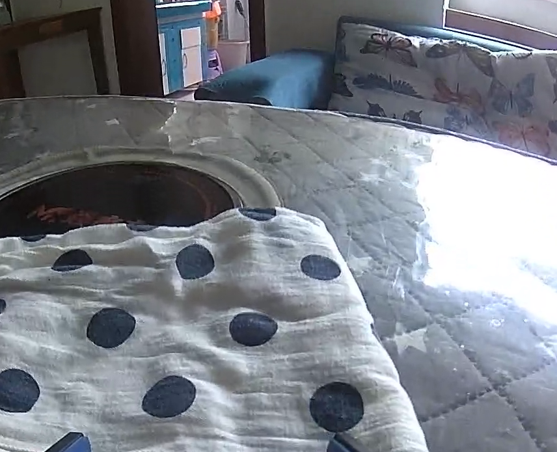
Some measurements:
depth order point x=243, y=29 vs point x=40, y=132 - farther: point x=243, y=29
line length point x=243, y=29 to point x=173, y=49 (cm): 124.2
distance point x=40, y=132 to point x=464, y=157 (cm): 50.8
point x=173, y=49 distance from viewpoint (cm): 317.0
point x=199, y=307 vs point x=315, y=6 farther: point x=315, y=6
point x=315, y=6 to point x=199, y=307 dist (cm): 202.9
more distant of point x=464, y=157 / point x=290, y=312: point x=464, y=157
